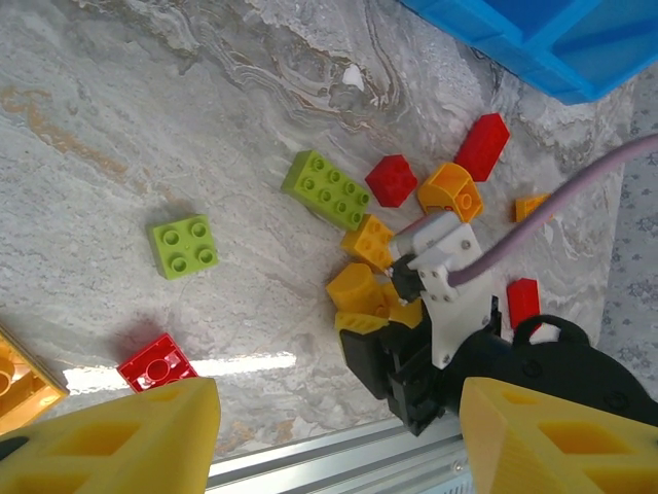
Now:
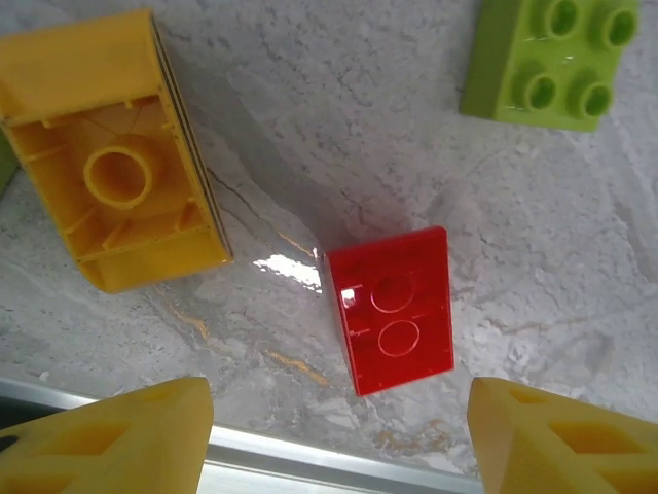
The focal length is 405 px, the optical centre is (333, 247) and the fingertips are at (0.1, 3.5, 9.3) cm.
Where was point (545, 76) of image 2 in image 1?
[179, 259]
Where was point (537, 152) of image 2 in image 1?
[210, 272]
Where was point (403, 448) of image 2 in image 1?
[227, 448]
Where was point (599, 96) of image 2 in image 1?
[209, 253]
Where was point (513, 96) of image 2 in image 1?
[170, 269]
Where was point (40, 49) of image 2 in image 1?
out of view
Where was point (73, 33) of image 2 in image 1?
out of view
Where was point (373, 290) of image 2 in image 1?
[147, 373]
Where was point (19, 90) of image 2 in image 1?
out of view
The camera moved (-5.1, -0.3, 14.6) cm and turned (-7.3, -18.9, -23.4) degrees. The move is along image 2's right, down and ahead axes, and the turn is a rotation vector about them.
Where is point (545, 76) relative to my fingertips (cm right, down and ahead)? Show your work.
Same point in image 1: (179, 259)
Lens distortion: small
Corrected for the turn = (179, 259) rotated by (7.3, 18.9, 23.4) degrees = (333, 176)
Parallax in x = 333 - 545 = -212 px
Pixels from centre = 333 - 333 = 0 px
Depth = (focal length * move right - pixels from centre * move ahead) / parallax = (405 * (-5.1) - 0 * 14.6) / (-212) = (-2065.5 - 0) / (-212) = -2065.5 / (-212) = 9.7 cm
Right of the camera = (x - centre x) * depth / focal length = (545 - 333) * 9.7 / 405 = 5.1 cm
Down from the camera = (y - centre y) * depth / focal length = (76 - 247) * 9.7 / 405 = -4.1 cm
From the fingertips = (right, down, depth) - fingertips = (5.1, -4.1, 9.7) - (0.1, 3.5, 9.3) = (5.0, -7.6, 0.4) cm
Between the fingers? no
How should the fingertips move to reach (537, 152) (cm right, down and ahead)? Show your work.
Same point in image 1: (210, 272)
Lens distortion: small
Corrected for the turn = (210, 272) rotated by (7.3, 18.9, 23.4) degrees = (354, 199)
Parallax in x = 354 - 537 = -183 px
Pixels from centre = 354 - 333 = 21 px
Depth = (focal length * move right - pixels from centre * move ahead) / parallax = (405 * (-5.1) - 21 * 14.6) / (-183) = (-2065.5 - 306.6) / (-183) = -2372.1 / (-183) = 13.0 cm
Right of the camera = (x - centre x) * depth / focal length = (537 - 333) * 13.0 / 405 = 6.5 cm
Down from the camera = (y - centre y) * depth / focal length = (152 - 247) * 13.0 / 405 = -3.0 cm
From the fingertips = (right, down, depth) - fingertips = (6.5, -3.0, 13.0) - (0.1, 3.5, 9.3) = (6.4, -6.5, 3.7) cm
Between the fingers? no
